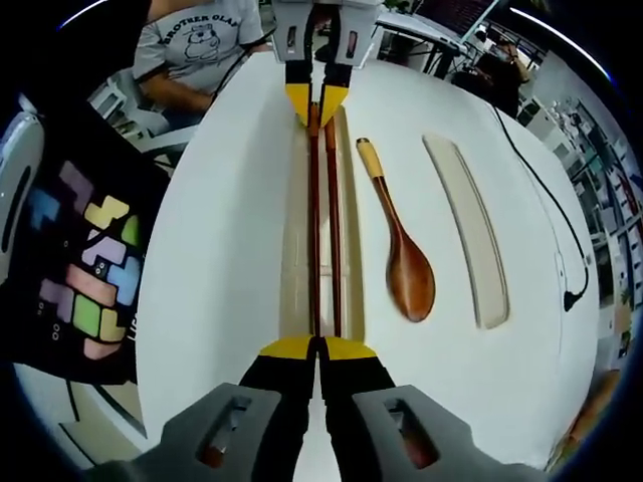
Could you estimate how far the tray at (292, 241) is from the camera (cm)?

about 15.7 cm

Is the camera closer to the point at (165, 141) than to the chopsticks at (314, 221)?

no

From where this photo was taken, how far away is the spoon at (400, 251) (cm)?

about 15.5 cm

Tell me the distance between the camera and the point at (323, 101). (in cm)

about 16.0 cm

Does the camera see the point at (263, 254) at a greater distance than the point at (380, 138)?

no

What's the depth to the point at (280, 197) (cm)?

about 17.0 cm

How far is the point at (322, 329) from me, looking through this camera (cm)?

about 13.4 cm

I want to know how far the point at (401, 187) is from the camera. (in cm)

about 18.7 cm

